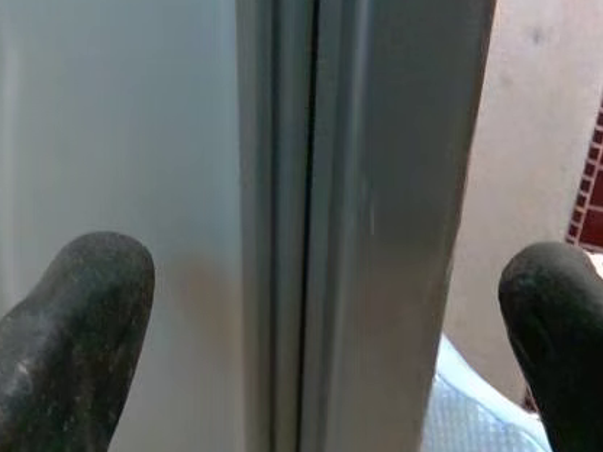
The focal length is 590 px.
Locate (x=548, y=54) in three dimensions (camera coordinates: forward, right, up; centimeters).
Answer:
(67.3, 27.9, 19.4)

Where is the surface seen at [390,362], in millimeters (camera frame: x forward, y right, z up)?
(121, 18, -29)

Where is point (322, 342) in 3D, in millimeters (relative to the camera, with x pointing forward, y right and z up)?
(117, 4, -24)

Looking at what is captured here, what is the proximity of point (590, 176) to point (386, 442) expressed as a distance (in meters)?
0.629

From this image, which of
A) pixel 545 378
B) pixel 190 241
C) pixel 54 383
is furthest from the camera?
pixel 190 241

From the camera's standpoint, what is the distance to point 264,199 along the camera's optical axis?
10.7cm

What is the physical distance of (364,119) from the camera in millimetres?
99

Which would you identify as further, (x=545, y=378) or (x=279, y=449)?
(x=279, y=449)

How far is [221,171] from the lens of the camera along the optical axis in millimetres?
120

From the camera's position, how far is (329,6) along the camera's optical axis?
0.094 meters

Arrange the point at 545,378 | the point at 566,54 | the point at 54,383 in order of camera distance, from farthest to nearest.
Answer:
the point at 566,54, the point at 545,378, the point at 54,383

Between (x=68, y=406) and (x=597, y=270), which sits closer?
(x=68, y=406)

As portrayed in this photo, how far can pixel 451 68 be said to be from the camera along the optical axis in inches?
3.91

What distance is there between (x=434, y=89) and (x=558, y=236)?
0.684m

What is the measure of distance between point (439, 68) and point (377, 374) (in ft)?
0.204

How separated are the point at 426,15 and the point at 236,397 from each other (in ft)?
0.292

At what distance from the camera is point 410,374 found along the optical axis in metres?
0.125

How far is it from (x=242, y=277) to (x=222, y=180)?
0.020 metres

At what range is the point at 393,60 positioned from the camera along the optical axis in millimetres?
96

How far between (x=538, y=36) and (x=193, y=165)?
0.659 m

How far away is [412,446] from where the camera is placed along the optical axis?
0.138 meters

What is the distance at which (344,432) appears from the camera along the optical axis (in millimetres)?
128

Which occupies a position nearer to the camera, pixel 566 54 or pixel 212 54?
pixel 212 54
